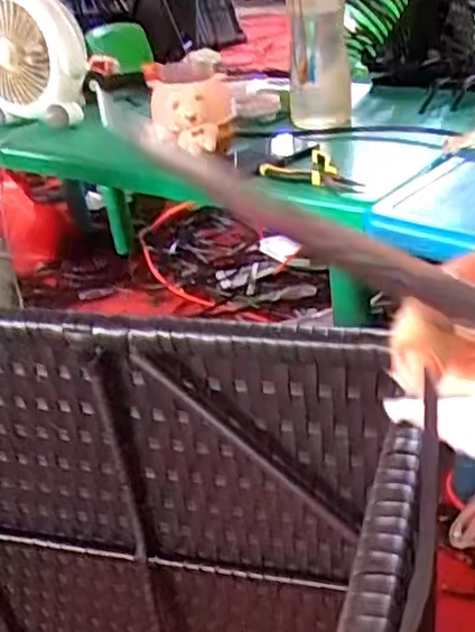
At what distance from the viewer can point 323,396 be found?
42.2cm

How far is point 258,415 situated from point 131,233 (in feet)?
6.512

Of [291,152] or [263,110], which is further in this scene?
[263,110]

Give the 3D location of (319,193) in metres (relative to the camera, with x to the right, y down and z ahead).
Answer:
(0.115, -0.168, 0.987)

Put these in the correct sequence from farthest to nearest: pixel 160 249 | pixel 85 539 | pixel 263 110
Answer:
pixel 160 249 > pixel 263 110 > pixel 85 539

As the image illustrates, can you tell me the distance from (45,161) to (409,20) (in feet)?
2.727

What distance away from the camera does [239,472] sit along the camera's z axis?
478 millimetres

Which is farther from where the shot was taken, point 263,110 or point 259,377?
point 263,110

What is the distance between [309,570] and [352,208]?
1.835ft

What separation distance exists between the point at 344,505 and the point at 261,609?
0.477 ft

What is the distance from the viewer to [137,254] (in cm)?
229.9

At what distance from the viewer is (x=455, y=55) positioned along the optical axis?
4.821ft

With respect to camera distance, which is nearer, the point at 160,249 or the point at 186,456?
the point at 186,456

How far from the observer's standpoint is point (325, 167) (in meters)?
1.074

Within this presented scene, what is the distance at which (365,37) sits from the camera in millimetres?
1624

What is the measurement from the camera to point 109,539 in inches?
22.17

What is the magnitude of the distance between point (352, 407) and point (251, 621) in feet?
0.814

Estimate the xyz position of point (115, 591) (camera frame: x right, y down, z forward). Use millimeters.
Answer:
(-106, 239, 599)

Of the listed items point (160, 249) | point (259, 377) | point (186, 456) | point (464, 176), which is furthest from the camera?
point (160, 249)

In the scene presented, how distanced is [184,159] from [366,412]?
0.827 metres

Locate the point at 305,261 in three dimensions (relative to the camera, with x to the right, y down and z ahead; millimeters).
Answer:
(192, -150, 1993)

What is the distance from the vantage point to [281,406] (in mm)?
437

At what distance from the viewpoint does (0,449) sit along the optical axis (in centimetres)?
55.0
